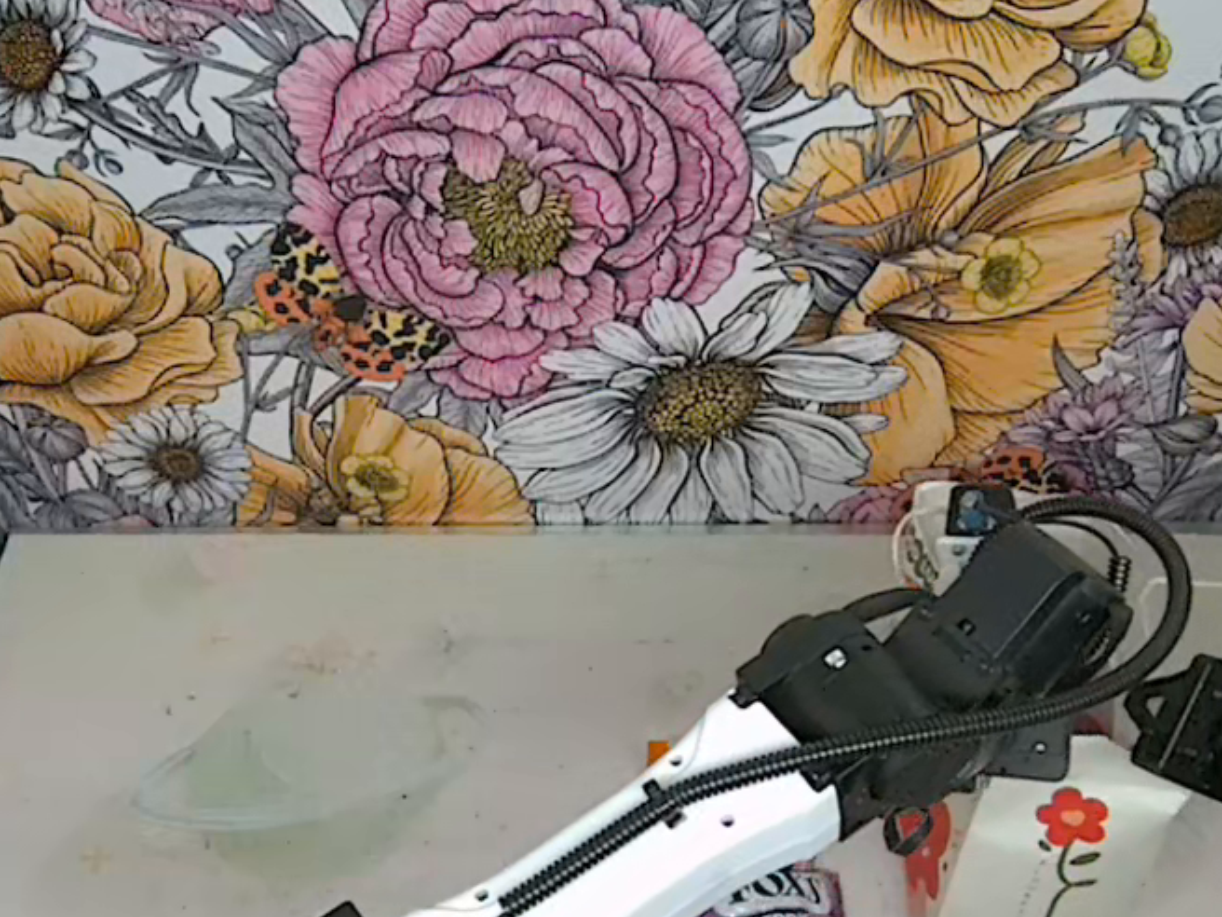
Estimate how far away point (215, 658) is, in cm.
115.0
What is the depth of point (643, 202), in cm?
102.9
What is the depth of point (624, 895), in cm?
53.7
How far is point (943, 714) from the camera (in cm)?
55.9
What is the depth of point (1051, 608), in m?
0.60
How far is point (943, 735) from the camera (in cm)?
57.4
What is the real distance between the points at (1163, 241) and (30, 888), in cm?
95.4
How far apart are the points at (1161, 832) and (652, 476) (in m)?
0.57
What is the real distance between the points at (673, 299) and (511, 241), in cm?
13.3
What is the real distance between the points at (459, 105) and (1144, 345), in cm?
57.1
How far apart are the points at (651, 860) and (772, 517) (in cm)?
76.4
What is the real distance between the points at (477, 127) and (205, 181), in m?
0.20
